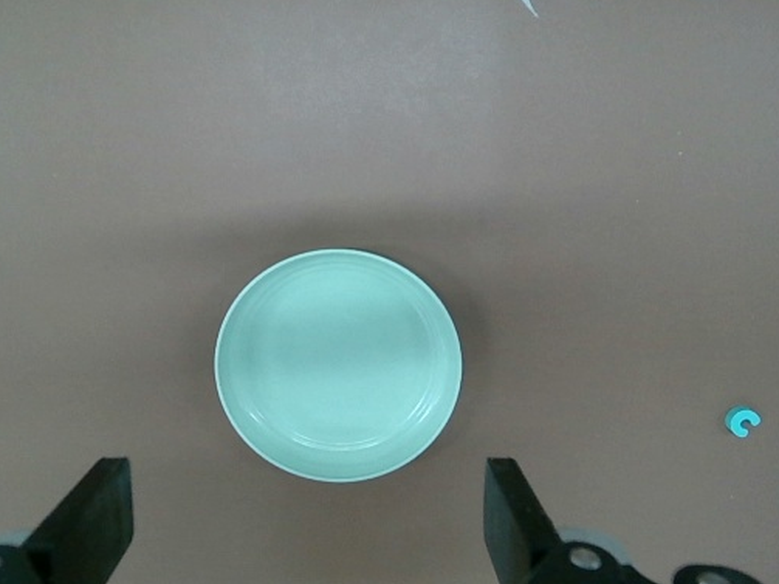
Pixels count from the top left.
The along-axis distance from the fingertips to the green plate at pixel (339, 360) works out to 329 mm.
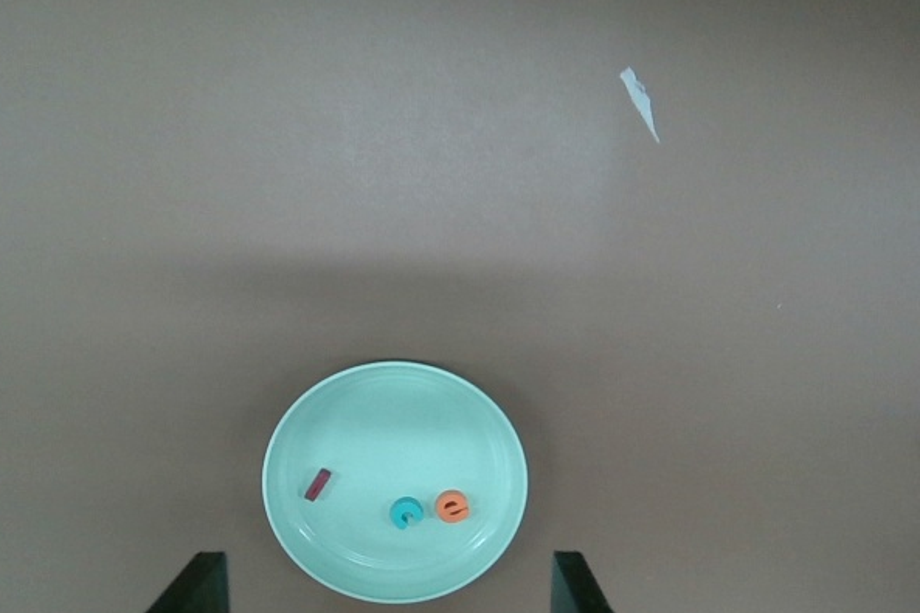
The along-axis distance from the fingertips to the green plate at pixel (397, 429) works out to 293 mm.
